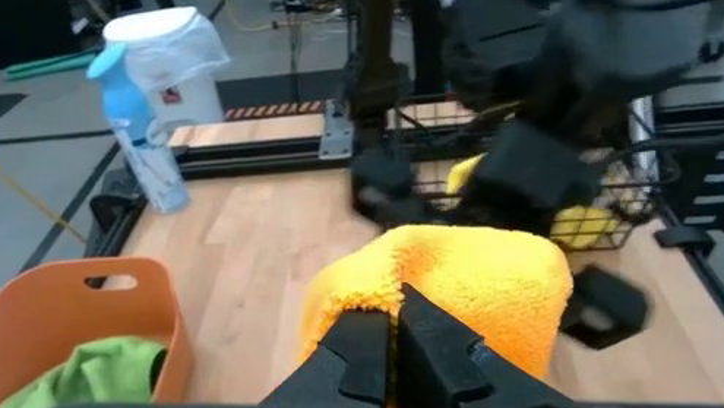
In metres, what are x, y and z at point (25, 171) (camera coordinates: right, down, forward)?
(-2.011, -0.193, 2.743)

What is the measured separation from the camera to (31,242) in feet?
7.217

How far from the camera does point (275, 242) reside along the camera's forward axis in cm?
66.0

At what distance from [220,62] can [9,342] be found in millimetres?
2466

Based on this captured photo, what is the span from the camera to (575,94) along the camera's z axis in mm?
262

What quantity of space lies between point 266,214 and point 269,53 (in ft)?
10.932

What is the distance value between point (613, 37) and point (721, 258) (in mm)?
1903

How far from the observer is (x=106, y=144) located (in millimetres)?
2909

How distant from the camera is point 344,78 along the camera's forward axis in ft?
2.212

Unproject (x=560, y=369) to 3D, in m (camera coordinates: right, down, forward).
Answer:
(0.197, 0.164, 0.468)

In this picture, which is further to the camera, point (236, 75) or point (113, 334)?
point (236, 75)

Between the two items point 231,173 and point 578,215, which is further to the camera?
point 231,173

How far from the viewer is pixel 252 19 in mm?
4481

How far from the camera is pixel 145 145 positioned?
26.03 inches

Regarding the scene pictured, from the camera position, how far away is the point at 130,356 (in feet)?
1.411

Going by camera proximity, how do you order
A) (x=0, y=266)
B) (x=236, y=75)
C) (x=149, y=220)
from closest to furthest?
1. (x=149, y=220)
2. (x=0, y=266)
3. (x=236, y=75)

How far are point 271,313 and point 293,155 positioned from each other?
0.322 metres

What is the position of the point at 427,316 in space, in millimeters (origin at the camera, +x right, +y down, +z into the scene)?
(12, 21, 86)

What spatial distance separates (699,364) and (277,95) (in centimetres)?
297.5

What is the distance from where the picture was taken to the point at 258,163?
797mm

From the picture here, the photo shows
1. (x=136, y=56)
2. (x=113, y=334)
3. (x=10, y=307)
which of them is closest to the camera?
(x=10, y=307)

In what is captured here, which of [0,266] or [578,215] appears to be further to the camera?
[0,266]

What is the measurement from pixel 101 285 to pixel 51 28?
4.754 m
